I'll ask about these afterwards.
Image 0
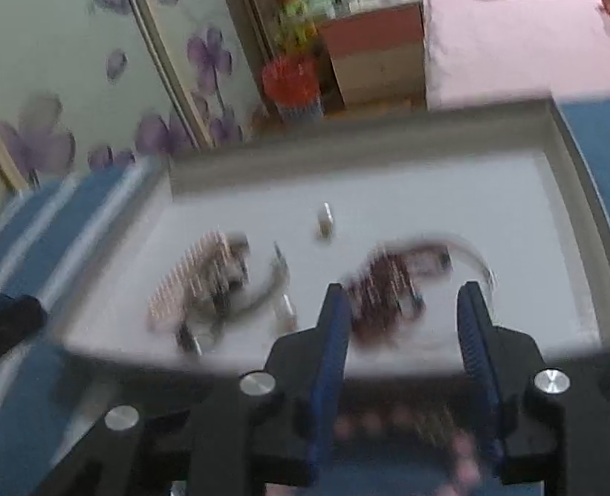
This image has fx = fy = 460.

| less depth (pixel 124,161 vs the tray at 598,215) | the tray at 598,215 |
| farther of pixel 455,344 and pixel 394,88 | pixel 394,88 |
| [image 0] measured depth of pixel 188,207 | 38.6 centimetres |
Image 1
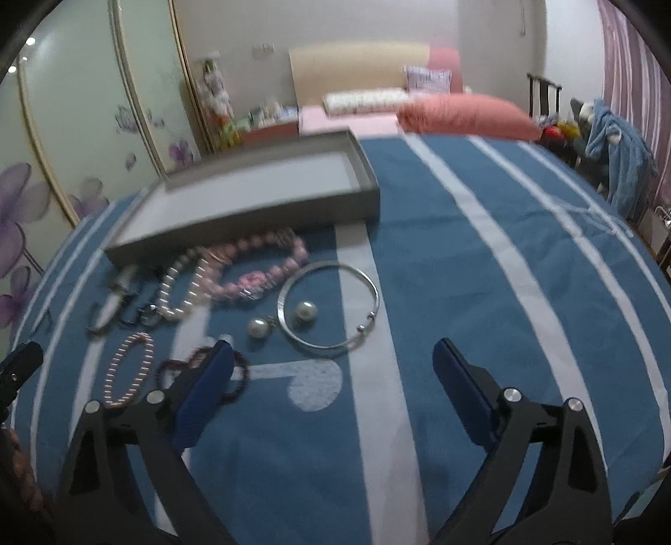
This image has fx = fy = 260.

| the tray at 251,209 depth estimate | 20.8 centimetres |
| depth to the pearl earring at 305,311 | 16.2 centimetres |
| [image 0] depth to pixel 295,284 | 27.6 centimetres |
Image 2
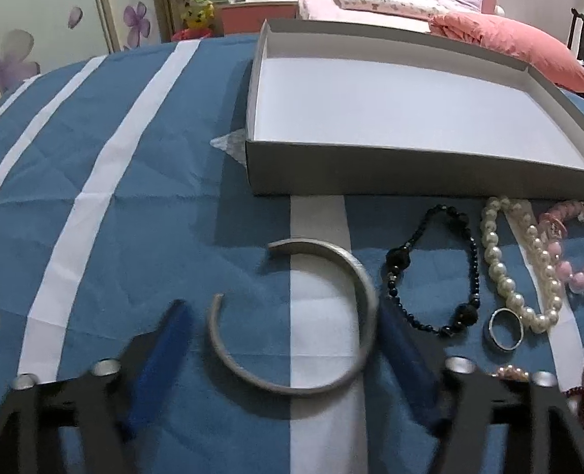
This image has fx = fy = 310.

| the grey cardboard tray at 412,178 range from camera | 14.9 centimetres |
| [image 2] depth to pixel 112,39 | 106.5 centimetres |
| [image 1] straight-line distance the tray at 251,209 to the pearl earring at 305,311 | 10.6 centimetres |
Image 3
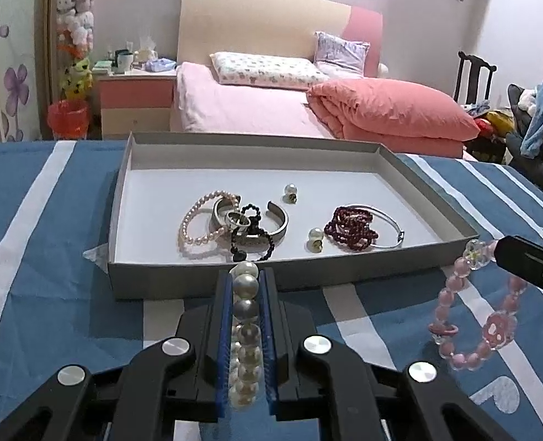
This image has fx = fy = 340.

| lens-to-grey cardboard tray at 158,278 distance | 20.7 centimetres |
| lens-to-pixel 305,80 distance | 184.3 centimetres |
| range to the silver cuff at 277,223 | 31.5 centimetres |
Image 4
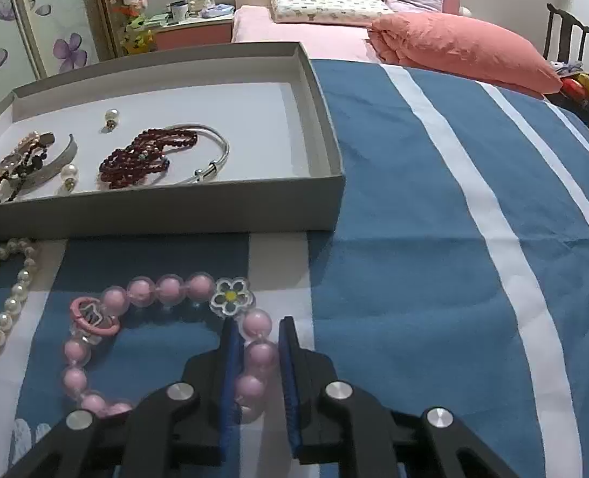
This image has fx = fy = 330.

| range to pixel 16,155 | 18.9 centimetres |
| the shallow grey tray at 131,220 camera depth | 14.6 centimetres |
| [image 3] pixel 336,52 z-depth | 210.9 centimetres |
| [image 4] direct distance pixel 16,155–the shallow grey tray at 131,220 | 15.8 centimetres |
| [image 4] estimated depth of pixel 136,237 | 15.9 centimetres |
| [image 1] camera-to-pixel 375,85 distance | 171.8 centimetres |
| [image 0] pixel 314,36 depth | 195.1 centimetres |
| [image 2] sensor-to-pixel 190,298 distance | 12.7 centimetres |
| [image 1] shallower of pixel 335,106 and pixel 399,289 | pixel 399,289 |
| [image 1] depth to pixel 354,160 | 31.9 centimetres |
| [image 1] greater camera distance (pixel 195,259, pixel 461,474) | pixel 195,259 |
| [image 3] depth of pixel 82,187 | 30.6 centimetres |
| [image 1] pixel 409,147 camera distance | 35.2 centimetres |
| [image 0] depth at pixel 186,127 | 169.8 centimetres |
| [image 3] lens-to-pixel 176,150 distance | 36.7 centimetres |
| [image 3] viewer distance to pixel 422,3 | 223.1 centimetres |
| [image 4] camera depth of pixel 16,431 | 8.6 centimetres |
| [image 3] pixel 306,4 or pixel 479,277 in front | pixel 479,277 |
